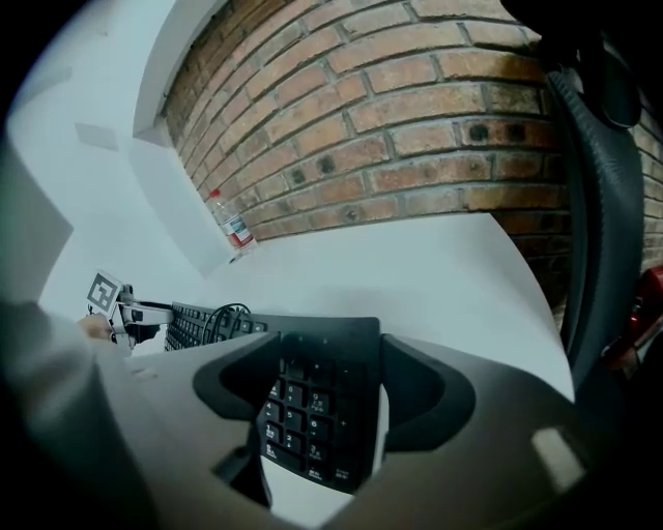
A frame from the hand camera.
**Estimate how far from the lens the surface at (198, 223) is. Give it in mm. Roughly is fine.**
About 537 mm.

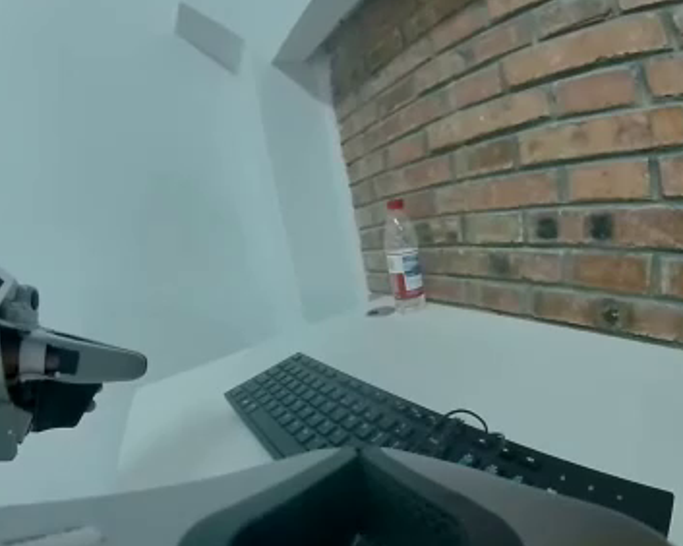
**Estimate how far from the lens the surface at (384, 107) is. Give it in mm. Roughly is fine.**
About 604 mm.

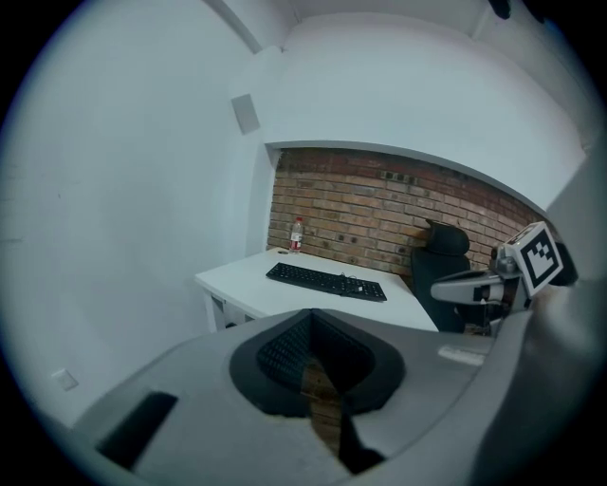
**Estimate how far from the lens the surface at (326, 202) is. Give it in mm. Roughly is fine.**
About 847 mm.

